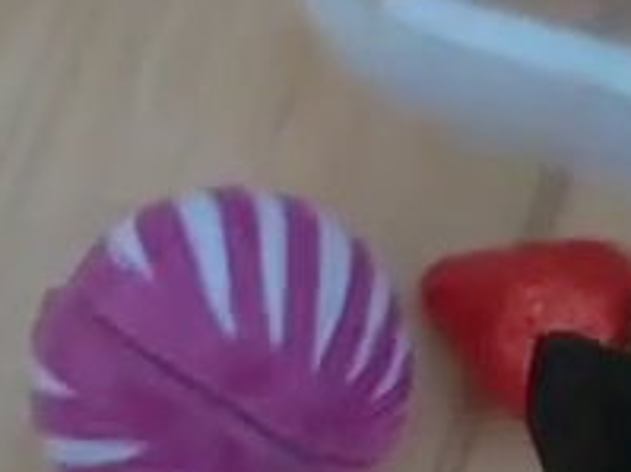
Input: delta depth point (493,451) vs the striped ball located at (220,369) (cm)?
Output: 4.7 cm
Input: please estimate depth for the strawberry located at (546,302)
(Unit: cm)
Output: 16.7 cm
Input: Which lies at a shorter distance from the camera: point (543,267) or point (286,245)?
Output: point (286,245)
